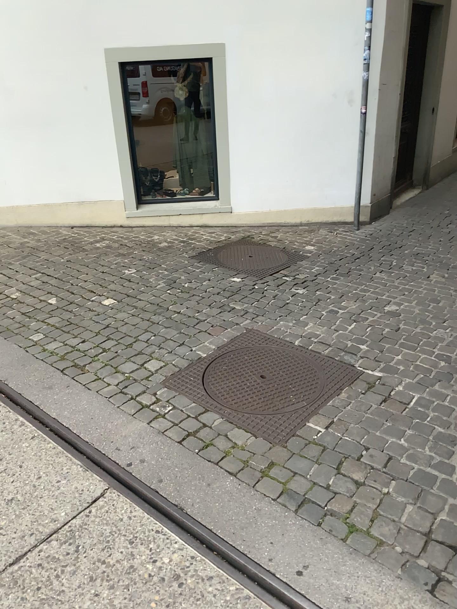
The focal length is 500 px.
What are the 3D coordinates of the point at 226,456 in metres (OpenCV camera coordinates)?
(-0.01, 0.69, 2.19)

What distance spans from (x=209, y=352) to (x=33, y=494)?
4.24ft

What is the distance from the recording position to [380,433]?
7.51ft

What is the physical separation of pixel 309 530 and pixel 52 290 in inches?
111

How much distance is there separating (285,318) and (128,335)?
106cm

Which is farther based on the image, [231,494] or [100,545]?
[231,494]

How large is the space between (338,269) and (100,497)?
2959 millimetres

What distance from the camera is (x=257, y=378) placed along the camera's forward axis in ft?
9.05

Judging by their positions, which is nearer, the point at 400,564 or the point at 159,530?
the point at 400,564

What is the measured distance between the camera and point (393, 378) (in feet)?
8.93

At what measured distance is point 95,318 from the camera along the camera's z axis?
3.45 metres

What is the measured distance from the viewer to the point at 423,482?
2.00 m

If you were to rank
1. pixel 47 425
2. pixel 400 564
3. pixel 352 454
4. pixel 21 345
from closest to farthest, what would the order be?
pixel 400 564 → pixel 352 454 → pixel 47 425 → pixel 21 345

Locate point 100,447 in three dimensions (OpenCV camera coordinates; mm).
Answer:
(-568, 666, 2242)

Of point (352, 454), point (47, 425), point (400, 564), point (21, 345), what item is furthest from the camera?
point (21, 345)

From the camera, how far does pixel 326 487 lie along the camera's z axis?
2004 millimetres

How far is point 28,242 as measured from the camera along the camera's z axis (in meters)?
4.98

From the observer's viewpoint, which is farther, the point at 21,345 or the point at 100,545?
the point at 21,345

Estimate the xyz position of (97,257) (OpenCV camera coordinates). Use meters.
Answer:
(-1.18, -0.37, 4.58)

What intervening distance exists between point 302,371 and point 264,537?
116 centimetres

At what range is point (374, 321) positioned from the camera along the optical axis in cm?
339

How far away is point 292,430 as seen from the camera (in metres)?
2.35

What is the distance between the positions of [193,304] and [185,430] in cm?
142
